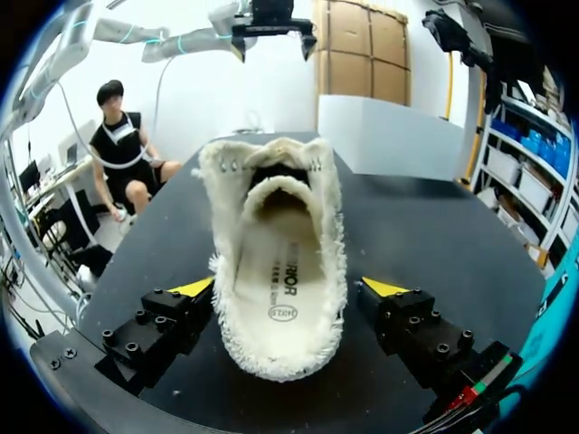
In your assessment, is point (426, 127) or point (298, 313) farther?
point (426, 127)

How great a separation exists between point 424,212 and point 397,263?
0.434 ft

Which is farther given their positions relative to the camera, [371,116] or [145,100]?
[145,100]

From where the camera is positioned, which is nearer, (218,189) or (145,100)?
(218,189)

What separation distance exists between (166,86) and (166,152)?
629mm

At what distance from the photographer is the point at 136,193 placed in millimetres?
825

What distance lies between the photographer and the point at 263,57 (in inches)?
42.28

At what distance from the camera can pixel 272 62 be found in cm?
110.5

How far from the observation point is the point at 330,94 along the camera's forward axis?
1.16 m

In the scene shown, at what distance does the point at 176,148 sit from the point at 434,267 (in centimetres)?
186.0

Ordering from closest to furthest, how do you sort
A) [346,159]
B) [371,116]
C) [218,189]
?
[218,189] < [371,116] < [346,159]

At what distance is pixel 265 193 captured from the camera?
124mm

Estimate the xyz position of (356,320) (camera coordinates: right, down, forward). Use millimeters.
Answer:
(50, 78, 120)

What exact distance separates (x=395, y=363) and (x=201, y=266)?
18.0cm

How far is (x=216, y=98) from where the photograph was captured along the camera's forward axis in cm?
124.1

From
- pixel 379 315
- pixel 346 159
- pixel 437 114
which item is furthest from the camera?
pixel 437 114

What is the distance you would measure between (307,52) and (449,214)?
32.6cm

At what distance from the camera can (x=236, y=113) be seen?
1328 millimetres

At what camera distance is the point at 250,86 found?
1209mm

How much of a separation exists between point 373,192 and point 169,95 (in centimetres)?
174.4

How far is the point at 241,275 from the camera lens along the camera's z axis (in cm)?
10.2

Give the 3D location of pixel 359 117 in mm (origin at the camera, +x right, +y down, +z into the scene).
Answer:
(121, -168, 285)

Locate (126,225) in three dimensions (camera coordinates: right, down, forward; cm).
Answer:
(-148.0, 10.0, 127.6)
